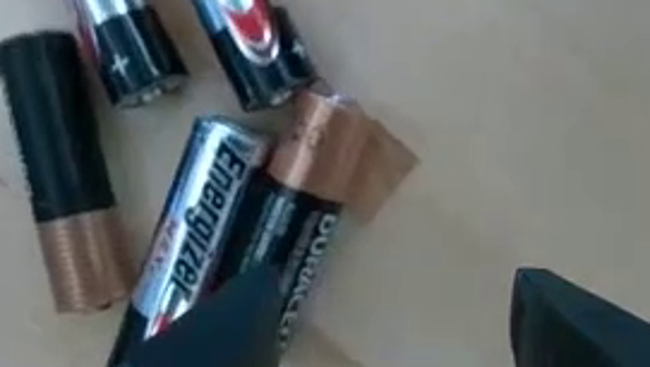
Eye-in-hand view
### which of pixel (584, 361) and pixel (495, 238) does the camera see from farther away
pixel (495, 238)

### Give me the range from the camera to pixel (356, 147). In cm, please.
about 12.9 cm

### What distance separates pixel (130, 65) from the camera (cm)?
about 12.9 cm

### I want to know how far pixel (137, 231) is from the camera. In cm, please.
about 14.3 cm

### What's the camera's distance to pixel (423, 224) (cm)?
about 13.4 cm

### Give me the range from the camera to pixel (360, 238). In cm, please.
about 13.6 cm

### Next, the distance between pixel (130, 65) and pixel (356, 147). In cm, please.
about 4.0 cm

